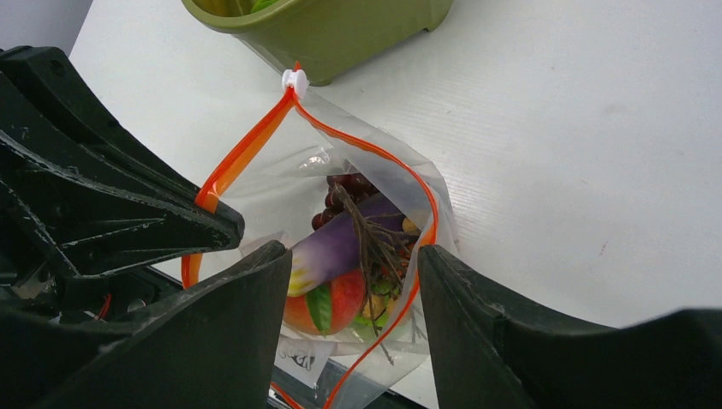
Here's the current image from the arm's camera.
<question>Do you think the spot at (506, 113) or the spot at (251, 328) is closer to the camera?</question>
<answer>spot at (251, 328)</answer>
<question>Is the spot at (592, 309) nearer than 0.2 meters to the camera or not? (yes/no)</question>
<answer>No.</answer>
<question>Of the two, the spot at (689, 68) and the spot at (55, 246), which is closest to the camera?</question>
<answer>spot at (55, 246)</answer>
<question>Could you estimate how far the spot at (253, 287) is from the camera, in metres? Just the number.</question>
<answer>0.109</answer>
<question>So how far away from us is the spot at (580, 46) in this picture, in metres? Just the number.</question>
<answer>0.387</answer>
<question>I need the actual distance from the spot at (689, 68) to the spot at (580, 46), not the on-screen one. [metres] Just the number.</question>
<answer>0.099</answer>
